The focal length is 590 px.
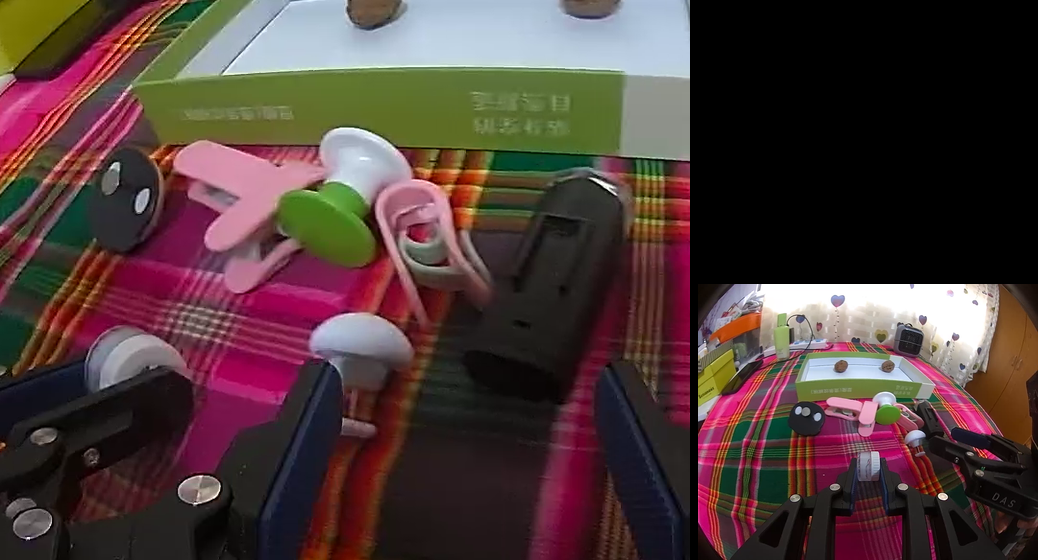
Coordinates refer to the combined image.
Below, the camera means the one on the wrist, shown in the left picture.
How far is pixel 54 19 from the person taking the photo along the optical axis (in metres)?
0.49

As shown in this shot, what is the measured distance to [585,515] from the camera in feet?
0.39

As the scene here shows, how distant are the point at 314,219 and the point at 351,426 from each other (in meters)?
0.06

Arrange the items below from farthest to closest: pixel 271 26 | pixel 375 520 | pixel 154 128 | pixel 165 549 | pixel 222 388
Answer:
1. pixel 271 26
2. pixel 154 128
3. pixel 222 388
4. pixel 375 520
5. pixel 165 549

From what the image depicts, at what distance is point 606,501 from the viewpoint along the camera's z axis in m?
0.12

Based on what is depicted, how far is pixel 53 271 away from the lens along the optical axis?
235 mm

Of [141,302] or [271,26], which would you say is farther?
[271,26]

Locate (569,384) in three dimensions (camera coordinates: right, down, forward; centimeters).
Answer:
(5.3, 2.6, 13.3)

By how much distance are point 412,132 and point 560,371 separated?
0.11 m

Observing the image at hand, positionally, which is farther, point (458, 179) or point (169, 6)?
point (169, 6)

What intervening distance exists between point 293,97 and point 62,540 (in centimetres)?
17.7

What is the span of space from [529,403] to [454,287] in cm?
3.8

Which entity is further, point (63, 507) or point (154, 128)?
point (154, 128)

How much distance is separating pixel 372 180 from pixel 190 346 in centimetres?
7.9

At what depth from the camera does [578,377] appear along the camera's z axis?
0.450 ft

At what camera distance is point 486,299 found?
15.2 centimetres

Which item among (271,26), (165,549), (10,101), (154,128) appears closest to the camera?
(165,549)

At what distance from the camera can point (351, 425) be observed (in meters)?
0.14

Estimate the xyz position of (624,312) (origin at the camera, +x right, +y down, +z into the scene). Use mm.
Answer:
(75, 10, 148)

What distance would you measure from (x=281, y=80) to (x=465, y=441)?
14.3 centimetres

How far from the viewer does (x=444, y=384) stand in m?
0.15

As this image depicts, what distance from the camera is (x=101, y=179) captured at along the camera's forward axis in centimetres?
23.4

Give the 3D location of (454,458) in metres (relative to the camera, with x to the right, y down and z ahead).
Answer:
(0.025, 0.044, 0.138)
